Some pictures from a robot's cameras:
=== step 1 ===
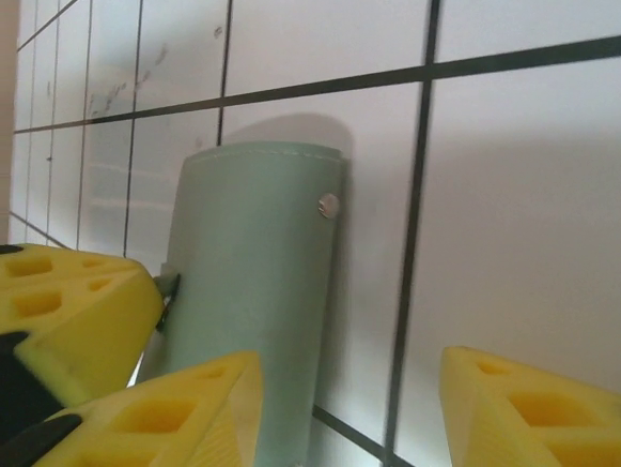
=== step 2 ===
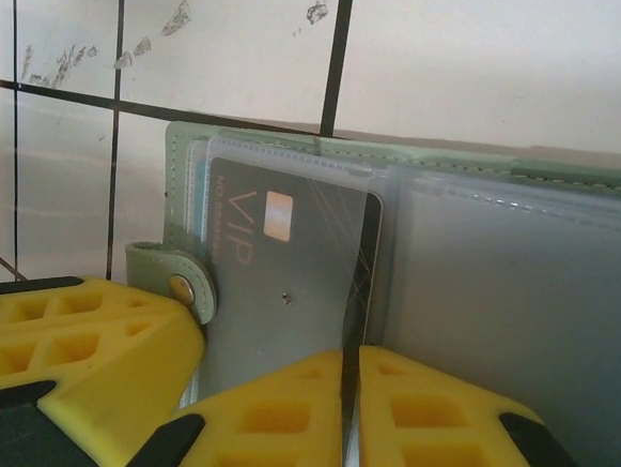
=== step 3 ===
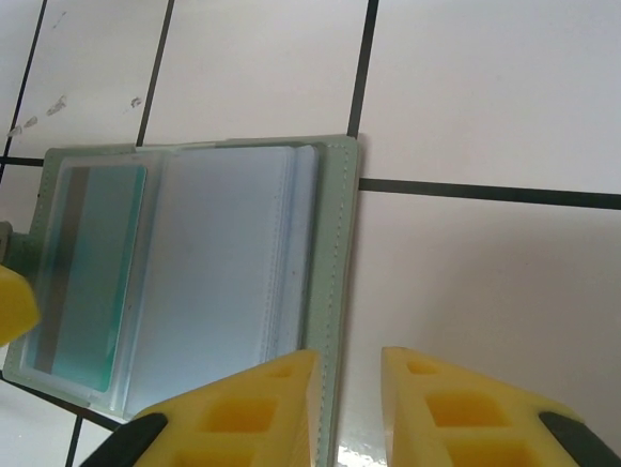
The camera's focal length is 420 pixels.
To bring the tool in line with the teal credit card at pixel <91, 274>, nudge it left.
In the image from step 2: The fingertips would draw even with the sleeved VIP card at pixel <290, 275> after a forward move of 1.5 cm.
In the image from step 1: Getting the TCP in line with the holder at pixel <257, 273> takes 2.5 cm to the left and 0.8 cm up.
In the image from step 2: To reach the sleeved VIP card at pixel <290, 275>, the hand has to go left.
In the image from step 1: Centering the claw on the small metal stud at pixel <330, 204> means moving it 0.5 cm to the left and 2.3 cm up.
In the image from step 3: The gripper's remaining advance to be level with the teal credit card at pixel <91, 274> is 7.1 cm.
